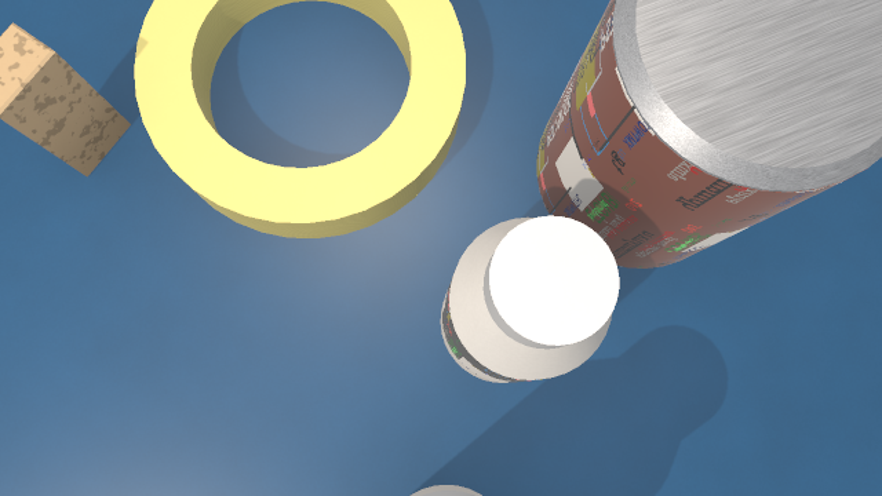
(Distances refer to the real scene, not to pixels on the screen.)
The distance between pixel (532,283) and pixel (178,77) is 153mm.
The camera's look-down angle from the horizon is 78 deg.
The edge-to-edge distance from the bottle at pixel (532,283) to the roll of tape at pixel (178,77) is 33mm.
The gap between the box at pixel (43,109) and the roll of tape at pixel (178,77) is 10mm.
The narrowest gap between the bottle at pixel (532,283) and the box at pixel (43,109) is 133mm.
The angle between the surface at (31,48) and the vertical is 89 deg.
